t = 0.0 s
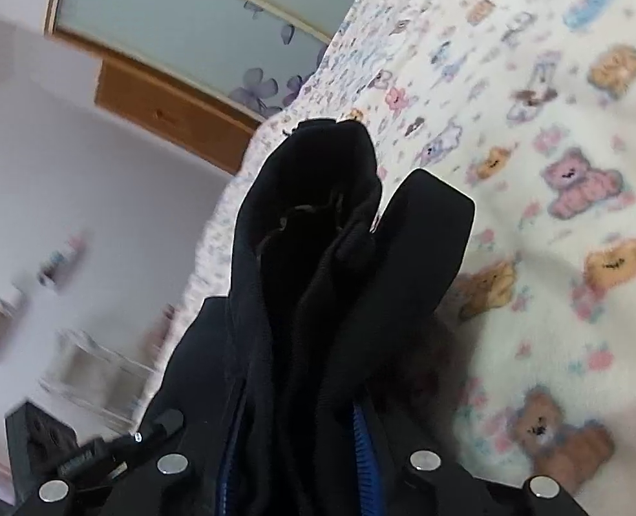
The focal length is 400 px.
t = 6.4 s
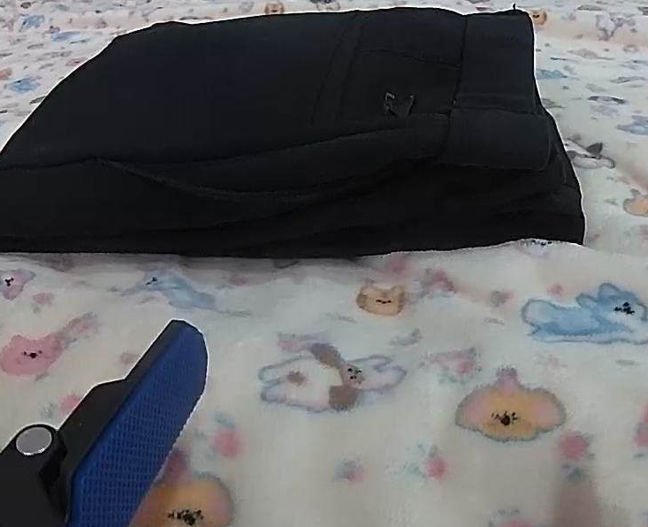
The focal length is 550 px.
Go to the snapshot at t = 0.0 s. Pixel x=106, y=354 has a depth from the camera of 2.11 metres.
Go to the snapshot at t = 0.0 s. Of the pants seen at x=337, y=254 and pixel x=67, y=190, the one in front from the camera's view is the pants seen at x=337, y=254.
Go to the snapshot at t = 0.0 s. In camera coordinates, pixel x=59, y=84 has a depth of 2.96 metres.
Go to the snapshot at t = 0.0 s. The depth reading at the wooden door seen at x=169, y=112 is 3.13 metres.
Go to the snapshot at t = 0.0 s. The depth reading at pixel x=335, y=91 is 0.81 metres.
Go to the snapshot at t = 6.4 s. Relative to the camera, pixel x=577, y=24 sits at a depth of 0.47 metres.
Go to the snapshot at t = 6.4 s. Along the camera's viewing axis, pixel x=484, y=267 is 0.22 metres out.
